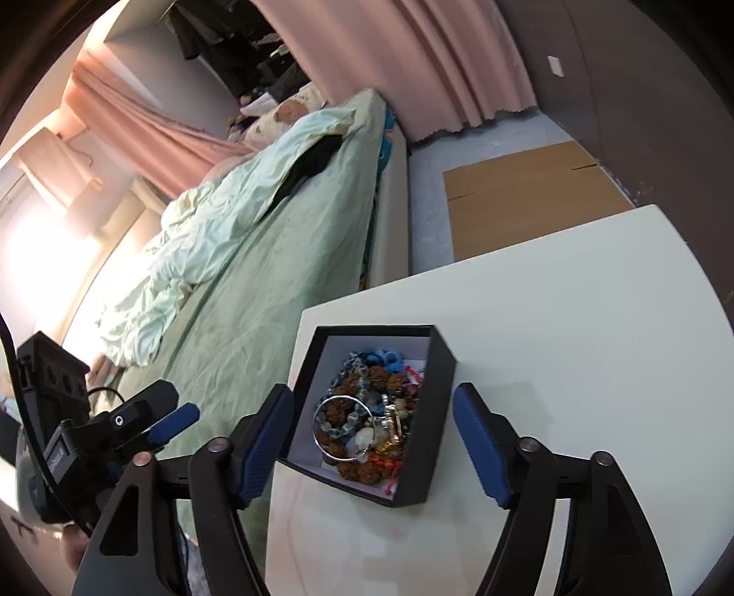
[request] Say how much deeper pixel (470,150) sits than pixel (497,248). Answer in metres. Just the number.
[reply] 0.364
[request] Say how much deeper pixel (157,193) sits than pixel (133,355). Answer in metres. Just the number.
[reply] 0.973
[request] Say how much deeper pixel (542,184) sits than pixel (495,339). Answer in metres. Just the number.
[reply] 0.602
